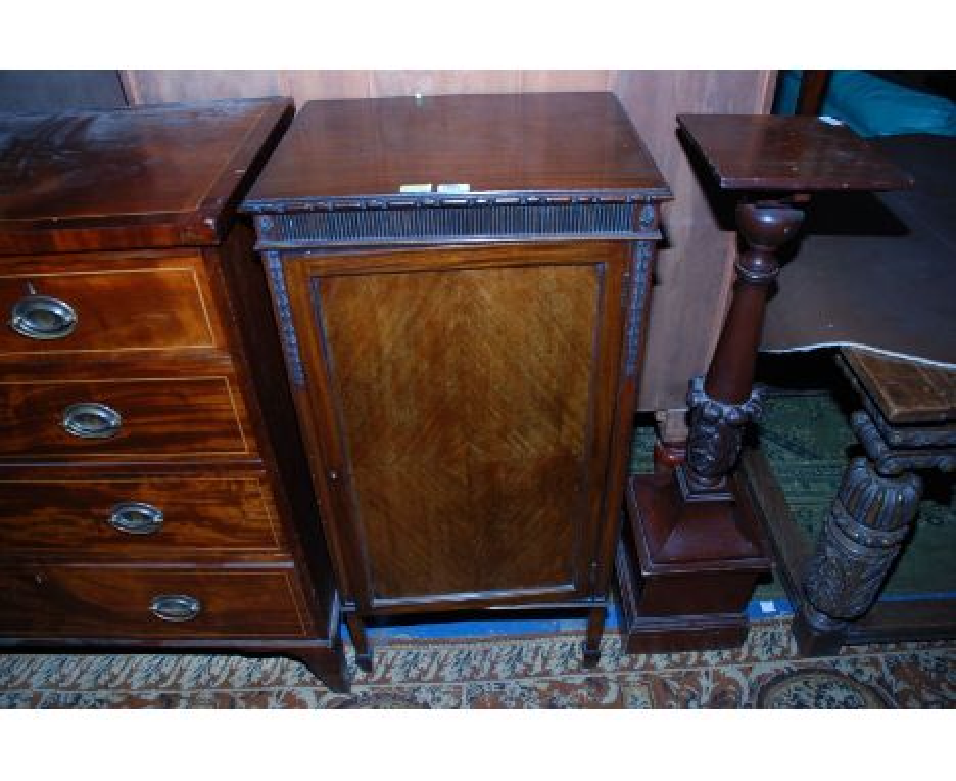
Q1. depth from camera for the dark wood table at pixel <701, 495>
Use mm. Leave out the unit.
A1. 1885

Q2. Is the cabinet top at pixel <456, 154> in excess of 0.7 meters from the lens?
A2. yes

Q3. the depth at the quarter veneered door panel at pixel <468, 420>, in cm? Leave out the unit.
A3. 157.5

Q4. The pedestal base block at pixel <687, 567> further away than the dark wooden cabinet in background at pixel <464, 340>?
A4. yes

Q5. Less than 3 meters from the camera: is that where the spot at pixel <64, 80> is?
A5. yes

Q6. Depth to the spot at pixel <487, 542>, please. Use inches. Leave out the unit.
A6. 69.3

